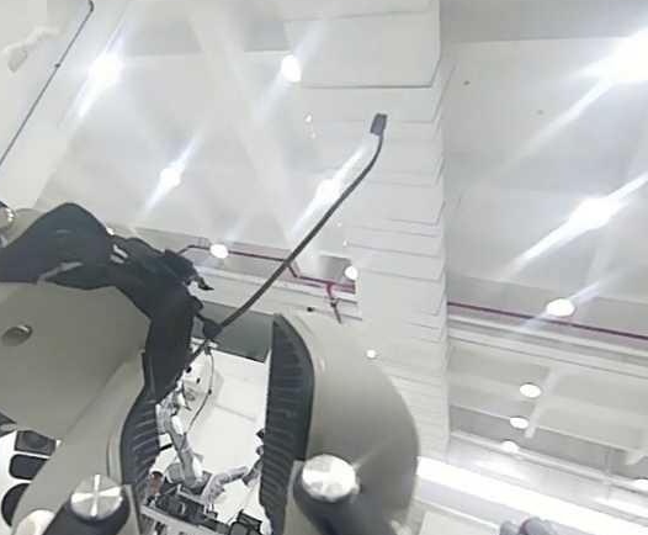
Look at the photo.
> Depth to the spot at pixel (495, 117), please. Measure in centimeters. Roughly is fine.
489 cm.
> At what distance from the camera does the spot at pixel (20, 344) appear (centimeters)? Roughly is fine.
Its depth is about 10 cm.
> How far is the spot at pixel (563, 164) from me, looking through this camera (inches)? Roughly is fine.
Its depth is about 198 in.
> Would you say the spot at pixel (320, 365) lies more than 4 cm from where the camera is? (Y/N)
Y
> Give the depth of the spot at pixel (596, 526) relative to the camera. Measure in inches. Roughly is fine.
Somewhere near 254 in.
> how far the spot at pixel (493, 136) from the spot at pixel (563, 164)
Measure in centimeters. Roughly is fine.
Estimated: 59 cm.
